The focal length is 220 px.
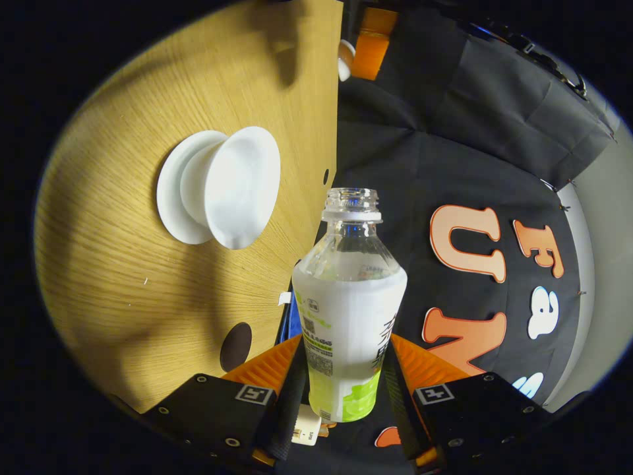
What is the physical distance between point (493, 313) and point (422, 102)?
877 millimetres

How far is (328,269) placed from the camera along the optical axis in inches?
3.50

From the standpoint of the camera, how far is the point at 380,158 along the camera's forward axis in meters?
0.698

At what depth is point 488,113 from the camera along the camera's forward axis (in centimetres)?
49.1

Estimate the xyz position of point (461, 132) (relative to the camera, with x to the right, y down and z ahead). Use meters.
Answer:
(0.573, -0.505, 0.610)

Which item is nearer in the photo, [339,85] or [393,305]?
[393,305]

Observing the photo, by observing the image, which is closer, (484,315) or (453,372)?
(453,372)

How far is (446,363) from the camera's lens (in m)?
0.078

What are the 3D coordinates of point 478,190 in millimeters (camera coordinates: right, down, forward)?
(590, -204, 593)

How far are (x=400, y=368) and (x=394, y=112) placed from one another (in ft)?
2.834

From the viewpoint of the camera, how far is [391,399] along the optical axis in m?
0.069

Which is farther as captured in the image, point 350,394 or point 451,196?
point 451,196

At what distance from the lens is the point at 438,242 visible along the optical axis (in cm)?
54.8

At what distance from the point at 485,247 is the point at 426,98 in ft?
2.182

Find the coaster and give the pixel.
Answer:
(235, 346)

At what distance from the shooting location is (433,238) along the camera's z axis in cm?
55.6

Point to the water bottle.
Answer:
(348,316)

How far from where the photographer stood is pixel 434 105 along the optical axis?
22.23 inches

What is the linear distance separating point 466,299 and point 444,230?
0.250 m

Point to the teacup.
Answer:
[236, 188]
